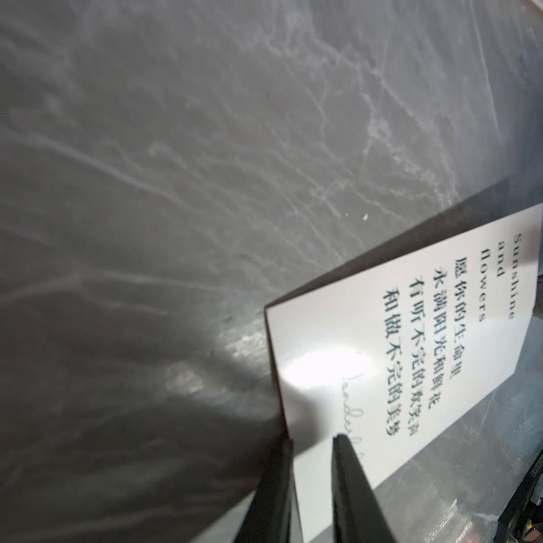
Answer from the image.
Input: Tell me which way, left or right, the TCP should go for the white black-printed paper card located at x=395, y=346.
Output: My answer: right.
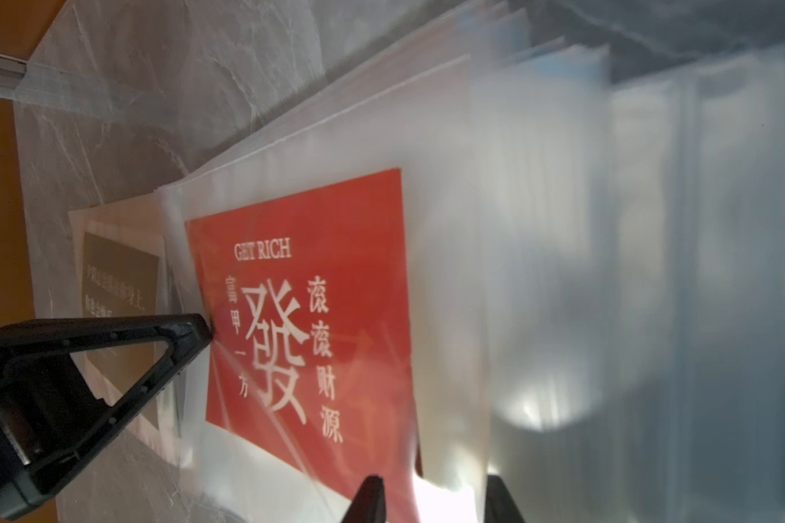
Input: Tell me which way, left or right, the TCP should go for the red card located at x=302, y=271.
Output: My answer: left.
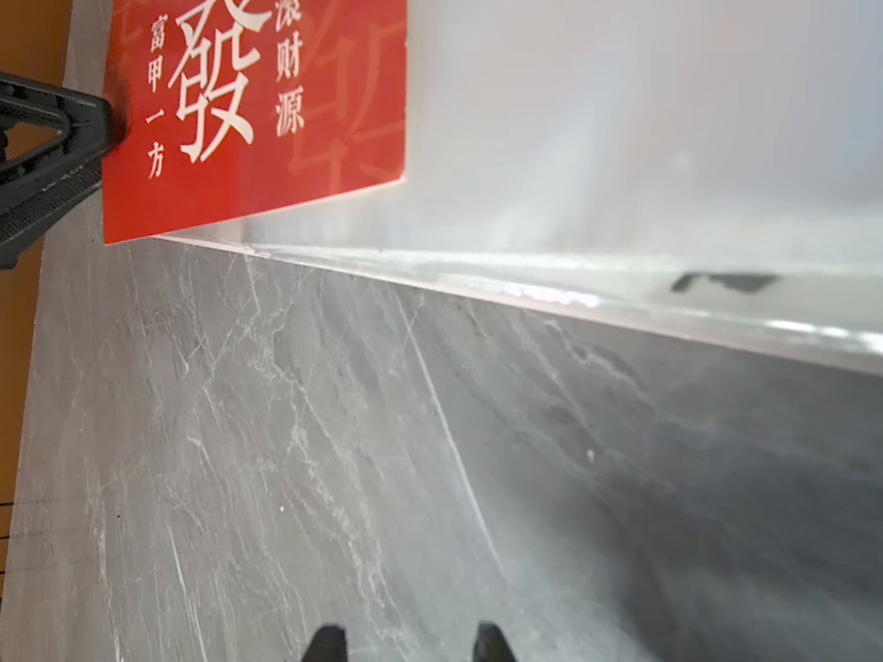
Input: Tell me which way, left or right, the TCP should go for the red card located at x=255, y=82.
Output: My answer: left.
